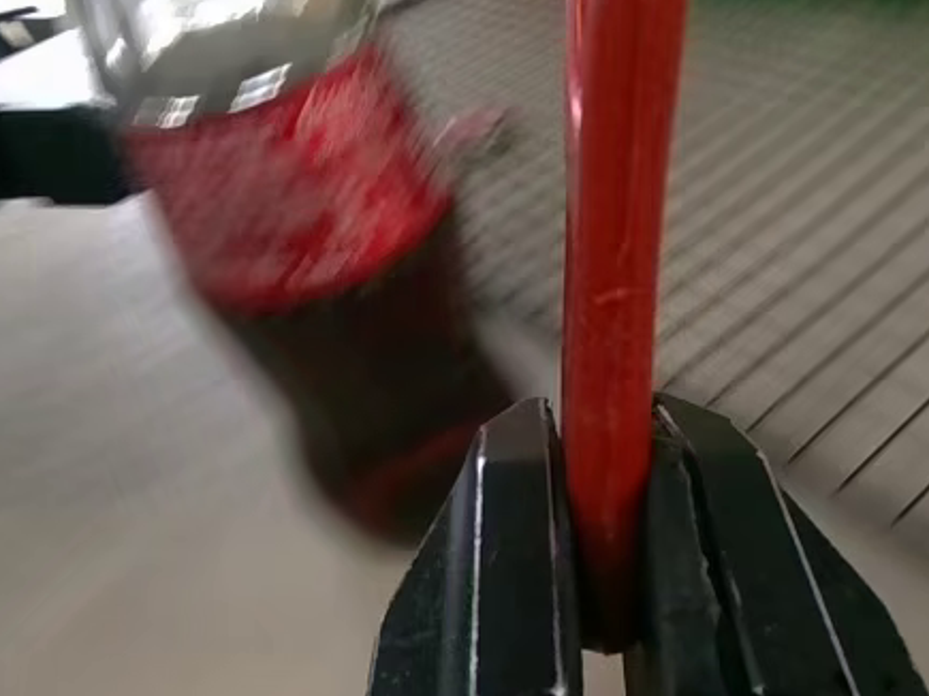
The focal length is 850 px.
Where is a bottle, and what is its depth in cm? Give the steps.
Position in the image: (280, 152)
Edges: (159, 212), (412, 108)
Size in pixels = √((412 − 159)² + (212 − 108)²) = 274 px
Actual size ≈ 4.8 cm
Distance from the camera = focal length × actual size / size in pixels = 850 × 4.8 / 274 = 14.9 cm
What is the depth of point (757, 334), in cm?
23.6
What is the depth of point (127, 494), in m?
0.246
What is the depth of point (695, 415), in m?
0.083
